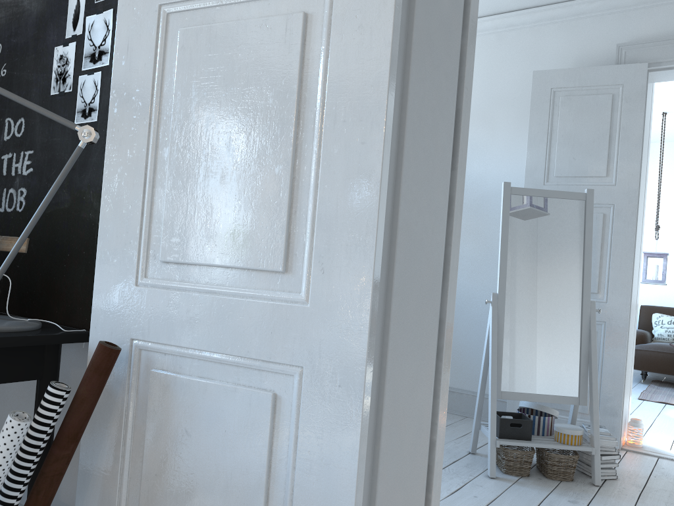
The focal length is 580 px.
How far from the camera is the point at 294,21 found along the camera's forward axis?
3.63 feet

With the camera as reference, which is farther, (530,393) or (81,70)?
(530,393)

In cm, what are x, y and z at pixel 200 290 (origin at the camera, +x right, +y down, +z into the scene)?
(-27, 5, 117)

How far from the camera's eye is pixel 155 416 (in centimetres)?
121

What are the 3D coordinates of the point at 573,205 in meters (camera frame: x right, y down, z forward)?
(1.27, -0.31, 3.12)

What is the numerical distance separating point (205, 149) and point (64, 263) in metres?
0.66

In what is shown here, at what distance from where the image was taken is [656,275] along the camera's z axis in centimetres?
582

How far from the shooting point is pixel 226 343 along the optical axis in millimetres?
1139

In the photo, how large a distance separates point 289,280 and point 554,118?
3.18 metres

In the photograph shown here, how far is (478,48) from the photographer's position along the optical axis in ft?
13.9

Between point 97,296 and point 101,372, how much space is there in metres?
0.19

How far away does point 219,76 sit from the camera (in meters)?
1.18

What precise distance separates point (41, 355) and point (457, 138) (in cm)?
106

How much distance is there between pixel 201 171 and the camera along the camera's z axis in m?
1.18

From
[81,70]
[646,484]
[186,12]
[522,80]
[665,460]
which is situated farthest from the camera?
[522,80]

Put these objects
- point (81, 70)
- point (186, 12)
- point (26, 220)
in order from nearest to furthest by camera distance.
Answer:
point (186, 12)
point (81, 70)
point (26, 220)

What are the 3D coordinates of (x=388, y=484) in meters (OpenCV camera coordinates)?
(0.10, 0.42, 1.11)

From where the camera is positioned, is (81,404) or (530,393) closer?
(81,404)

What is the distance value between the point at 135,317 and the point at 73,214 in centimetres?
50

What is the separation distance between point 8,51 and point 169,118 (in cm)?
96

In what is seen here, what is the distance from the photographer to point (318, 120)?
1074mm

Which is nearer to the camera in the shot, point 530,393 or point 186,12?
point 186,12

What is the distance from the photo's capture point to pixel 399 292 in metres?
1.10
